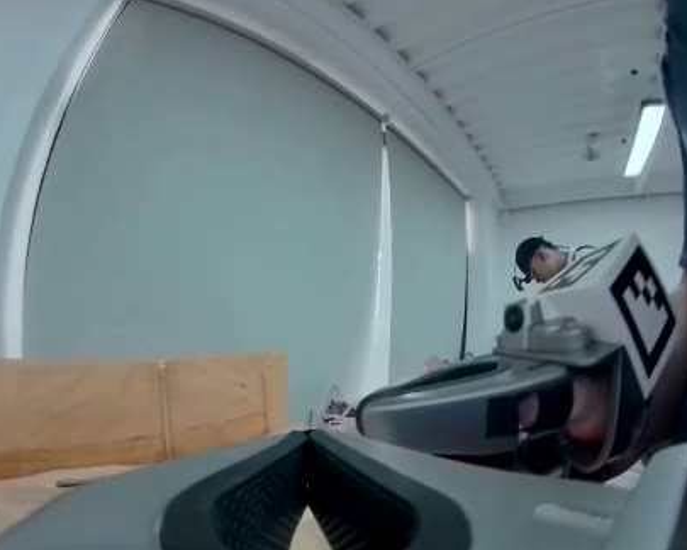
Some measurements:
- Is point (246, 75) more in the foreground than point (143, 440)?
- Nope
- Is point (550, 352) more in the foreground than point (256, 330)?
- Yep
- Is point (319, 145) more in the foreground than point (404, 360)?
- Yep
- Where along the depth axis is point (355, 218), counting from the camera (cm)?
- 158.0 centimetres
- What's the spatial distance between point (355, 218) and point (256, 330) (cm)?
- 91.4 centimetres
- What is the Euclidean distance between point (404, 360) and point (550, 352) (cm)?
- 189.8 centimetres
